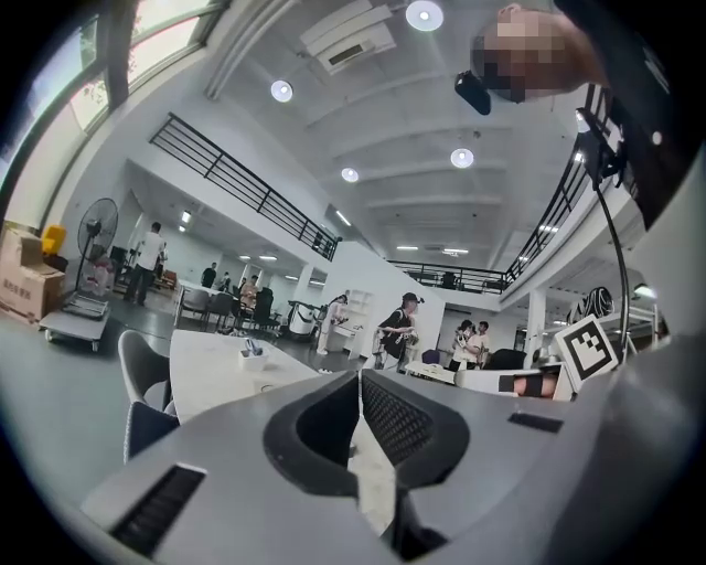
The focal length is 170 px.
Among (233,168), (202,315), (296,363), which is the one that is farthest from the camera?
(233,168)

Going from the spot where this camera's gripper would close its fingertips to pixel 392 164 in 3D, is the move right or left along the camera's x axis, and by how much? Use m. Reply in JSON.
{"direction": "right", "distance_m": 1.152}

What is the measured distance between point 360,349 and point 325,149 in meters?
6.337

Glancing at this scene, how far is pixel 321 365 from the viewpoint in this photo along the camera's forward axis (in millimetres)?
2956

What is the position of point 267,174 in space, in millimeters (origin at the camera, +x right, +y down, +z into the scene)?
(-2345, -2924, 3607)

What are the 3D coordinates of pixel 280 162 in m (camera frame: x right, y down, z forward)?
(-2.122, -3.451, 3.807)

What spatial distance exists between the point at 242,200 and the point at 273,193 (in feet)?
3.087

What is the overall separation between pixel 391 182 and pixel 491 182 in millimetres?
3328

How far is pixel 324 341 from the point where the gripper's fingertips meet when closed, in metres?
4.053

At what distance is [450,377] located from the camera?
1.394 m

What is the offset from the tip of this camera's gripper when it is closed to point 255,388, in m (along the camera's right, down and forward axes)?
(-0.338, 0.287, 0.332)

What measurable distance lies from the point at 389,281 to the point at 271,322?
10.293 feet

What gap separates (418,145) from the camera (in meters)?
3.708

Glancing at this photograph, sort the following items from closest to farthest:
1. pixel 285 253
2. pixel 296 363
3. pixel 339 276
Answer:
pixel 296 363, pixel 285 253, pixel 339 276

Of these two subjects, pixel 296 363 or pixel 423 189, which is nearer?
pixel 296 363

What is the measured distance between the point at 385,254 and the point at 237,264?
23.709 feet

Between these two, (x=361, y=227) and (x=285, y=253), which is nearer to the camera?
(x=285, y=253)

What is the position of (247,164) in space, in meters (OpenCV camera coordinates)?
(-2.661, -2.955, 3.109)

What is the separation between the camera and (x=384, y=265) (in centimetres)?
463.4

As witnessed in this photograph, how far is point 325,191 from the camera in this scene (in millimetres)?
5247

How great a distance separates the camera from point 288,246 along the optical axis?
4.356m

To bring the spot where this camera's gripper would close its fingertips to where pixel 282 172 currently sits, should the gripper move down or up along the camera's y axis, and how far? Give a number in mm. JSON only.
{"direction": "up", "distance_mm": 3241}

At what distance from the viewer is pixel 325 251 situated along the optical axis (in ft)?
19.757

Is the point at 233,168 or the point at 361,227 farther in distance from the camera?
the point at 361,227

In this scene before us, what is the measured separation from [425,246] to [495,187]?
14.810 ft

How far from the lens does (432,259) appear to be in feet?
29.446

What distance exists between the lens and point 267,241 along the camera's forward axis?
3913 mm
